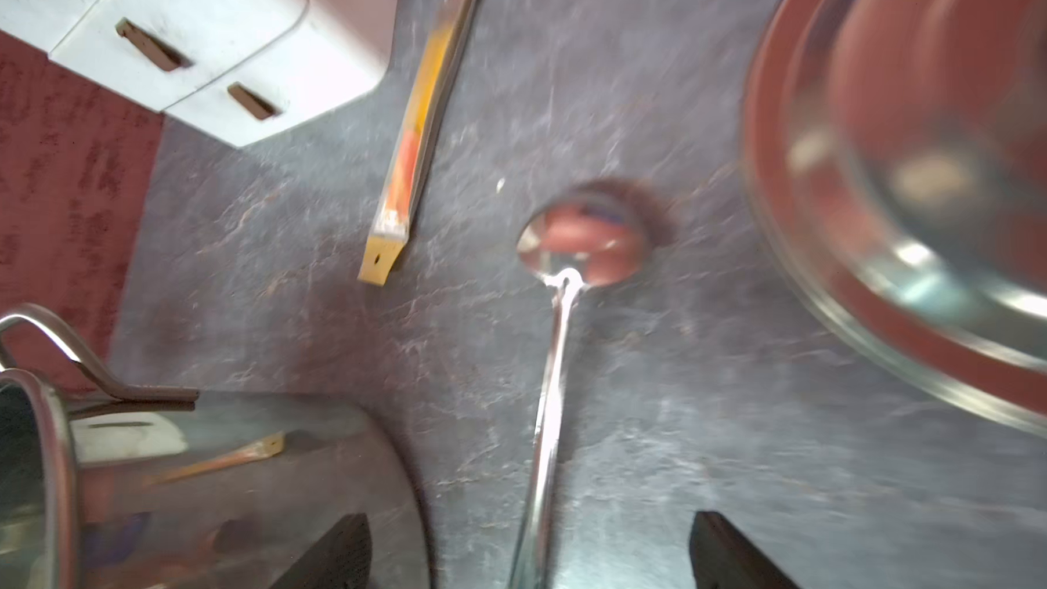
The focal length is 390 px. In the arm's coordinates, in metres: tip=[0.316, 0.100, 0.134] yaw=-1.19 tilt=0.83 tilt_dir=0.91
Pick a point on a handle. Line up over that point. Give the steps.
Handle: pixel (143, 393)
Spot straight below the gripper: (643, 475)
Offset right in the picture ≈ -0.209 m
Offset up in the picture ≈ 0.035 m
Picture right, in the arm's axes = (cos(yaw), sin(yaw)) = (cos(-1.19), sin(-1.19)) = (0.372, -0.928)
Picture up, in the arm's axes = (-sin(yaw), cos(yaw)) = (0.928, 0.372)
Move = offset right * picture right + offset up * picture up = -0.209 * (0.372, -0.928) + 0.035 * (0.928, 0.372) = (-0.045, 0.207) m
Goal = tip + move = (0.316, 0.100) + (-0.045, 0.207) = (0.271, 0.307) m
Length of the move = sqrt((-0.045)^2 + 0.207^2) = 0.212 m
Lined up before moving (within 0.02 m)? 0.212 >= 0.02, so no
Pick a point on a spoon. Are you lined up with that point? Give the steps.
Spoon: pixel (584, 245)
Spot straight below the gripper: (643, 475)
Offset right in the picture ≈ -0.019 m
Offset up in the picture ≈ 0.111 m
Picture right, in the arm's axes = (cos(yaw), sin(yaw)) = (cos(-1.19), sin(-1.19)) = (0.372, -0.928)
Picture up, in the arm's axes = (-sin(yaw), cos(yaw)) = (0.928, 0.372)
Move = offset right * picture right + offset up * picture up = -0.019 * (0.372, -0.928) + 0.111 * (0.928, 0.372) = (0.096, 0.059) m
Goal = tip + move = (0.316, 0.100) + (0.096, 0.059) = (0.412, 0.159) m
Length of the move = sqrt(0.096^2 + 0.059^2) = 0.113 m
Lined up (within 0.02 m)? 0.113 >= 0.02, so no
